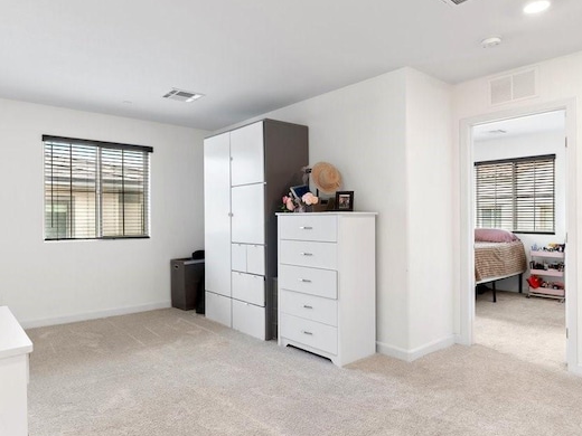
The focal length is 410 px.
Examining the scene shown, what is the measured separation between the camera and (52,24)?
2.59 m

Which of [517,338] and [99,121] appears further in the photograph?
[99,121]

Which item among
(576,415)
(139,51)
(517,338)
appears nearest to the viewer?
(576,415)

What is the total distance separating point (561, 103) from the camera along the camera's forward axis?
3.18 m

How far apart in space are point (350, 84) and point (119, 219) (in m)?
3.23

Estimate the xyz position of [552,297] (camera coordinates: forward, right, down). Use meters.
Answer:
(5.78, 3.65, 1.12)

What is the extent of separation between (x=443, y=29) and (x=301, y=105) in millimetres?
1907

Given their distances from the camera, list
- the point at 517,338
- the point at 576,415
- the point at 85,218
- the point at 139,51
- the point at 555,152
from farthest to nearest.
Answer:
the point at 555,152 > the point at 85,218 > the point at 517,338 > the point at 139,51 > the point at 576,415

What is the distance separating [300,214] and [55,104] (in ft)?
10.0

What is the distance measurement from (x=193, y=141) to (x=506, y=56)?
3.94 metres

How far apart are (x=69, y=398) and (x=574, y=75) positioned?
4266 millimetres

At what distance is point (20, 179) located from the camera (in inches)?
171

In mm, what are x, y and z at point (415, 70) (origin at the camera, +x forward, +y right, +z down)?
(3488, 1057, -1247)

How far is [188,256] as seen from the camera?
5.63 meters

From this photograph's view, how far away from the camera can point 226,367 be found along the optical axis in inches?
127

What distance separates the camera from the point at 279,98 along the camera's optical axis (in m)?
4.35

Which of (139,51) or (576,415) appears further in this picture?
(139,51)

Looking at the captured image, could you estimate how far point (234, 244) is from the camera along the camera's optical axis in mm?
4410

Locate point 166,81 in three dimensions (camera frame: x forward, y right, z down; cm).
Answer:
(373, -114, -125)

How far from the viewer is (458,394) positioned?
2715 mm

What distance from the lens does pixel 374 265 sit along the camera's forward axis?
359 cm

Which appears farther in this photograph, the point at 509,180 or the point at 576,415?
the point at 509,180

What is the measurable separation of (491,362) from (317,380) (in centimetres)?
146
